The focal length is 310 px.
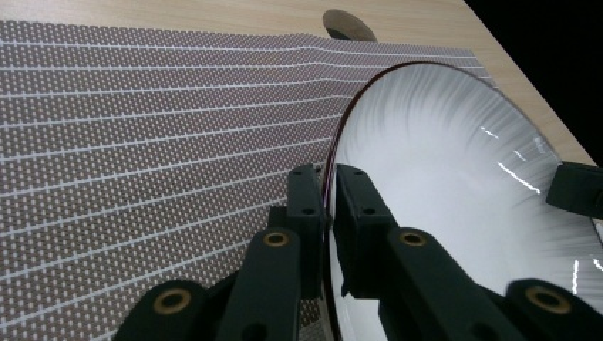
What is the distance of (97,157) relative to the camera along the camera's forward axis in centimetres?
11.5

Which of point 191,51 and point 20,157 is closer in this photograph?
point 20,157

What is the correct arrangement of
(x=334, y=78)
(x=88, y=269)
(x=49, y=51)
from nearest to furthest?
(x=88, y=269), (x=49, y=51), (x=334, y=78)

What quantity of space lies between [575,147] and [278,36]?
0.341 m

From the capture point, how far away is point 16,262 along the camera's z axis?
92mm

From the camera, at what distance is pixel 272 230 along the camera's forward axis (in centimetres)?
7.4

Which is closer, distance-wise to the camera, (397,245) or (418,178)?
(397,245)

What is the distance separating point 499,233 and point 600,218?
0.048 metres

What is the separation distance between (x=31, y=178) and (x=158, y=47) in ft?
0.268

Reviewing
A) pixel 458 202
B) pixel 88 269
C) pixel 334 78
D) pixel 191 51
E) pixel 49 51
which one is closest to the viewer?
pixel 88 269

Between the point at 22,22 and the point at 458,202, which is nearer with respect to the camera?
the point at 22,22

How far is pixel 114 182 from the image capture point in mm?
114

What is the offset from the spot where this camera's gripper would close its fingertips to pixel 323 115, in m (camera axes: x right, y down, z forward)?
(0.003, -0.039, 0.066)

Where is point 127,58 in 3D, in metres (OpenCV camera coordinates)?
(-0.080, -0.051, 0.140)

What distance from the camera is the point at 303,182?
0.316 feet

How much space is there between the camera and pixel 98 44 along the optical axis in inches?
5.40

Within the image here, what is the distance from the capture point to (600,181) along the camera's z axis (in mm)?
164

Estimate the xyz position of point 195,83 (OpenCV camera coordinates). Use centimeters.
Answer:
(-5.2, -4.3, 15.1)

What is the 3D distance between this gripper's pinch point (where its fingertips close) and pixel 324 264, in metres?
0.040

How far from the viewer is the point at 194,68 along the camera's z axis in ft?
0.507

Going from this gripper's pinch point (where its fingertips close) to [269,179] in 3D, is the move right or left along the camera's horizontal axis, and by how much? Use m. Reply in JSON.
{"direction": "left", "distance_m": 0.024}

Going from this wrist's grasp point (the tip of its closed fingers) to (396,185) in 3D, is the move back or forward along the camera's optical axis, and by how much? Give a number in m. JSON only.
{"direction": "forward", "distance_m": 0.047}

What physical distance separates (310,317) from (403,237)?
0.049 metres

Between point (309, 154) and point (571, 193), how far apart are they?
0.491 ft

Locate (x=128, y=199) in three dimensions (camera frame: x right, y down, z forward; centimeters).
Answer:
(-6.4, 1.1, 11.3)

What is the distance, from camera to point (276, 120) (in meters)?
0.162

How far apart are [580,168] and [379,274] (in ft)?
0.550
